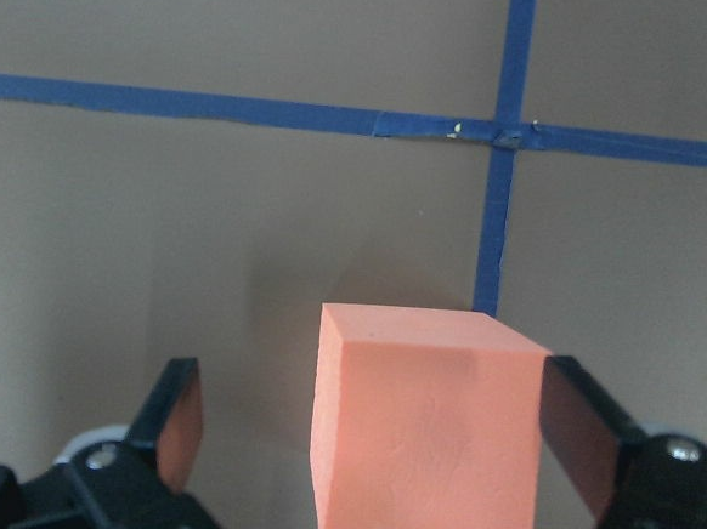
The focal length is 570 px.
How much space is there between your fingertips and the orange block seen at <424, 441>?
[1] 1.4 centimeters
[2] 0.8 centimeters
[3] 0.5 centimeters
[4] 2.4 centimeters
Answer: 4
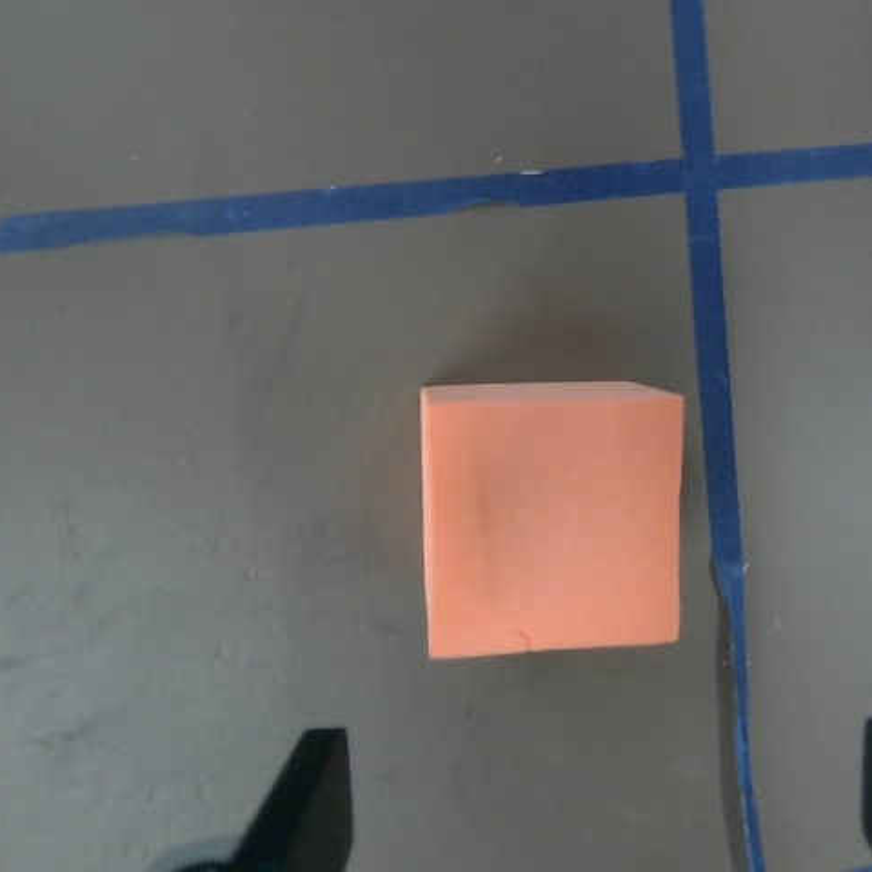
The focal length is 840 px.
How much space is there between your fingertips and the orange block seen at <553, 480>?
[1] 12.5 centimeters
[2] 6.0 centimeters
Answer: 2
